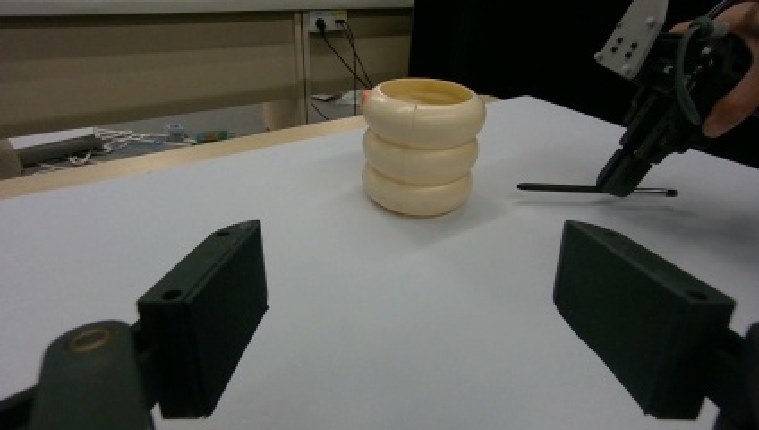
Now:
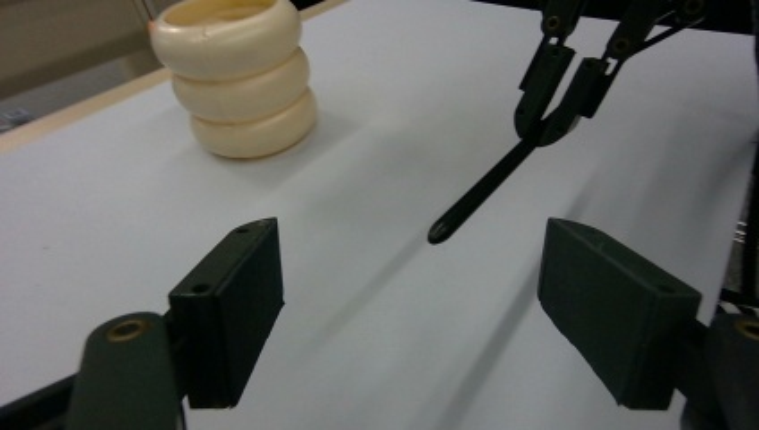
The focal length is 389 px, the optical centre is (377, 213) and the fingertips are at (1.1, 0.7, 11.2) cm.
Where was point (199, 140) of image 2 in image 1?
[365, 189]
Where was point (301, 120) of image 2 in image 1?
[456, 196]
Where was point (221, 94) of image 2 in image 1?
[403, 156]
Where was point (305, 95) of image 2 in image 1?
[465, 176]
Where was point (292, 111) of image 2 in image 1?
[451, 186]
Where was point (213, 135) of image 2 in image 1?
[381, 187]
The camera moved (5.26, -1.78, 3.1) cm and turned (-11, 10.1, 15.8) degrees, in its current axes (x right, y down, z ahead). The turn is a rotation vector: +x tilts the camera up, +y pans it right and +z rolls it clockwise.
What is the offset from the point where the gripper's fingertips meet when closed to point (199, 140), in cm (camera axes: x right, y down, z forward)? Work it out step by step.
Same point in image 1: (365, 189)
Lens distortion: small
Corrected for the turn = (365, 189) rotated by (11, -10.1, -15.8) degrees = (277, 126)
Shift in x = 277 - 199 = 78 px
Pixels from centre = 277 - 377 = -100 px
Depth = (focal length * move right - pixels from centre * move ahead) / shift = (389 * 5.26 - (-100) * 3.1) / 78 = (2046.14 - (-310)) / 78 = 2356.14 / 78 = 30.2 cm
Right of the camera = (x - centre x) * depth / focal length = (199 - 377) * 30.2 / 389 = -13.8 cm
Down from the camera = (y - centre y) * depth / focal length = (140 - 213) * 30.2 / 389 = -5.7 cm
From the fingertips = (right, down, depth) - fingertips = (-13.8, -5.7, 30.2) - (1.1, 0.7, 11.2) = (-14.9, -6.4, 19.0) cm
Between the fingers? no
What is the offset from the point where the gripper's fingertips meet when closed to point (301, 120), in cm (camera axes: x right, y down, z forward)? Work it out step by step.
Same point in image 1: (456, 196)
Lens distortion: small
Corrected for the turn = (456, 196) rotated by (11, -10.1, -15.8) degrees = (370, 109)
Shift in x = 370 - 301 = 69 px
Pixels from centre = 370 - 377 = -7 px
Depth = (focal length * move right - pixels from centre * move ahead) / shift = (389 * 5.26 - (-7) * 3.1) / 69 = (2046.14 - (-21.7)) / 69 = 2067.84 / 69 = 30.0 cm
Right of the camera = (x - centre x) * depth / focal length = (301 - 377) * 30.0 / 389 = -5.9 cm
Down from the camera = (y - centre y) * depth / focal length = (120 - 213) * 30.0 / 389 = -7.2 cm
From the fingertips = (right, down, depth) - fingertips = (-5.9, -7.2, 30.0) - (1.1, 0.7, 11.2) = (-7.0, -7.9, 18.8) cm
Between the fingers? no
